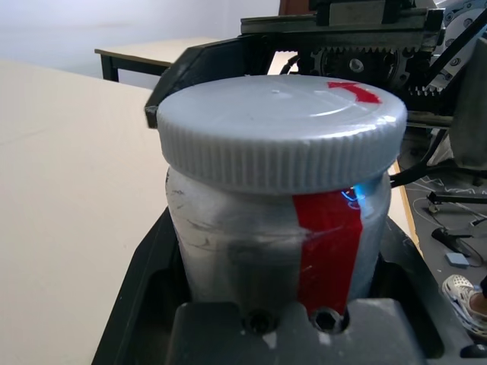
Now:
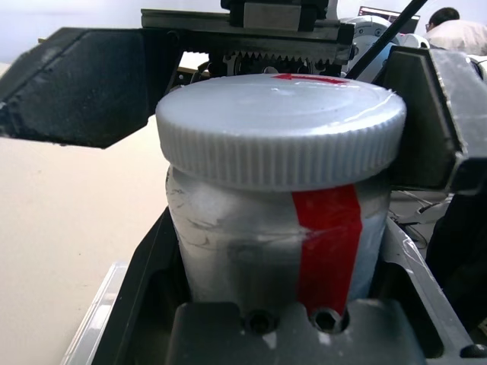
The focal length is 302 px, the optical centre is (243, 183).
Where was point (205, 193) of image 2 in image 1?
moved
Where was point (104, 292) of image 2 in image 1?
hidden
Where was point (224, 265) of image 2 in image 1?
on the gripper
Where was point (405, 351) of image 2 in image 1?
on the gripper
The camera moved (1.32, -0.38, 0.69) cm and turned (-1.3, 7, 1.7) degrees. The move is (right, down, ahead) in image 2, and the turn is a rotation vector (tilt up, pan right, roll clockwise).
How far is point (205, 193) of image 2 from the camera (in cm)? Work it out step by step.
Same point in image 1: it moved, so can't triangulate
Estimated depth ≈ 6.9 cm
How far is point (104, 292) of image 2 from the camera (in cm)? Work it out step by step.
Same point in image 1: hidden, so can't triangulate
Estimated depth ≈ 23.4 cm
